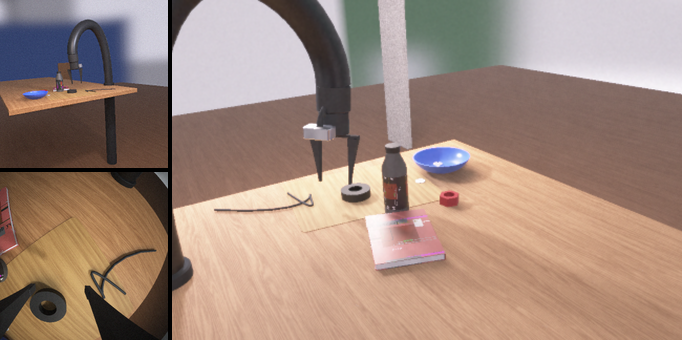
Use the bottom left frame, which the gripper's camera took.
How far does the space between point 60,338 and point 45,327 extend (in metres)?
0.049

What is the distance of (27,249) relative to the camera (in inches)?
5.73

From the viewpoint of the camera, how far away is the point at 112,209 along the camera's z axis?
191 millimetres

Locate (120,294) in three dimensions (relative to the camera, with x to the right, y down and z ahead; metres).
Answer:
(0.085, 0.086, 0.185)

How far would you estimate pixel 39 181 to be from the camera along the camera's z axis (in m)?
0.154

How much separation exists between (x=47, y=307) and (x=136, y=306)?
8.94 inches

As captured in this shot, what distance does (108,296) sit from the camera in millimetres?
178

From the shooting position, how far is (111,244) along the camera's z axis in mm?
184

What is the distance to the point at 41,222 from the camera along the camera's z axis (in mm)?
154

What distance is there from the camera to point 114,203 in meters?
0.194

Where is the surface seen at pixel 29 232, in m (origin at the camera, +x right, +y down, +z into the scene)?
(-0.104, -0.045, 0.149)

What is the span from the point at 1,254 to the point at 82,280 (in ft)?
0.573

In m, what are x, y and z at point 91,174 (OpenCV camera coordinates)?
(0.033, -0.227, 0.187)

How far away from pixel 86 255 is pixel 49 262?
0.069m

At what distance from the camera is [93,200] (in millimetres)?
181

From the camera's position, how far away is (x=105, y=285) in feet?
0.579

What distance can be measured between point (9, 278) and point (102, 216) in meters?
0.235

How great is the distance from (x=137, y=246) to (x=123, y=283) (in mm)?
94
